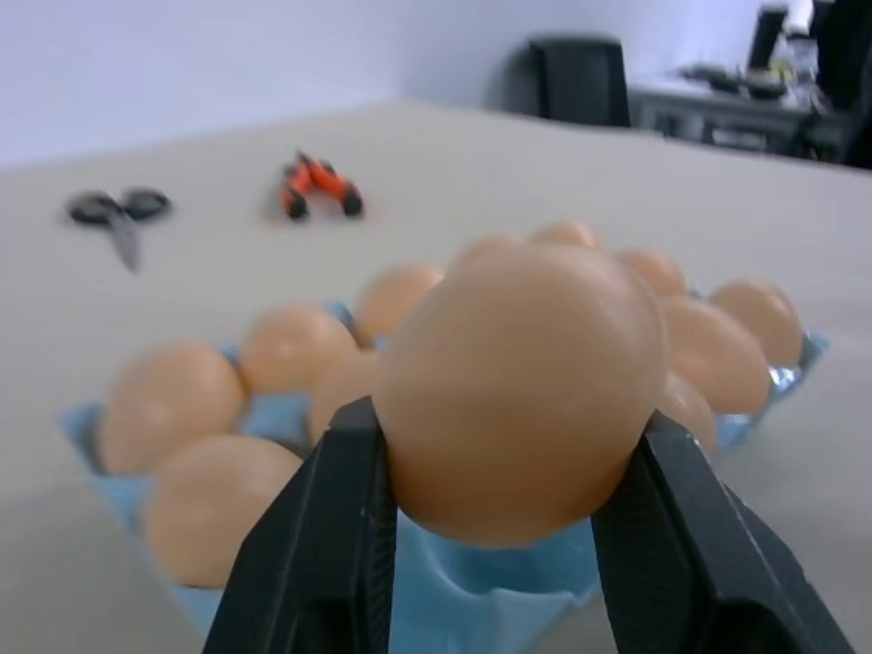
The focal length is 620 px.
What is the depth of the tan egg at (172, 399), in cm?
16.7
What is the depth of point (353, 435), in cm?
7.9
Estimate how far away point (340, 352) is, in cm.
18.8
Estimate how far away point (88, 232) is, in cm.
36.6
